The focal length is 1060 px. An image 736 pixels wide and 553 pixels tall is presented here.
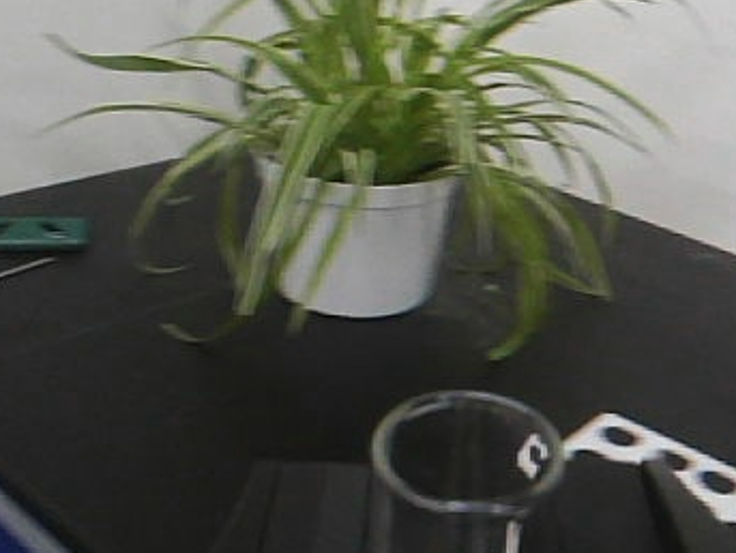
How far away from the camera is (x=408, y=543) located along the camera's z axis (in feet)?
0.314

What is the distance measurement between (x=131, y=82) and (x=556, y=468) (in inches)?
44.64

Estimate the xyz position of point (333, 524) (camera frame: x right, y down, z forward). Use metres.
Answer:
(-0.003, 0.024, 0.105)

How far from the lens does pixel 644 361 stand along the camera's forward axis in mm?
884

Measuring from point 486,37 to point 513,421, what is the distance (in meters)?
0.821

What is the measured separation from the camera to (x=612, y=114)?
1.168m

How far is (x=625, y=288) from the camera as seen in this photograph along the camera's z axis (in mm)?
1014

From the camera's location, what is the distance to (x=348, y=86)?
0.874 m

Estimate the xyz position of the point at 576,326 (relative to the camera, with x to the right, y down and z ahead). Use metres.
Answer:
(0.186, 0.046, 0.933)

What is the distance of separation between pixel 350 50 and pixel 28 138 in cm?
40.1

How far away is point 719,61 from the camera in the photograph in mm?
1062

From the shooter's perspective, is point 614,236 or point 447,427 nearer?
point 447,427

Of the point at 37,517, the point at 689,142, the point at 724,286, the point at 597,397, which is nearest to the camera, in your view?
the point at 37,517

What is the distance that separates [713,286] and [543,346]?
0.794ft

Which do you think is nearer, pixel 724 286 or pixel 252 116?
pixel 252 116

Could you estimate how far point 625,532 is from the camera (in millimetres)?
103

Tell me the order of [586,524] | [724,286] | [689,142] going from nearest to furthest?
[586,524] < [724,286] < [689,142]

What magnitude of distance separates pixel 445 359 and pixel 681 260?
0.356 meters

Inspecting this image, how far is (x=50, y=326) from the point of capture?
87.8cm

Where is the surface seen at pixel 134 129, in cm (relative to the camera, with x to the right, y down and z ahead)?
(-25.7, -16.3, 119.9)

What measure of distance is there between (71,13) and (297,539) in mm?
1081

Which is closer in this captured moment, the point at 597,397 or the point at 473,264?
the point at 597,397

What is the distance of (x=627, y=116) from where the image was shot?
1.158 m
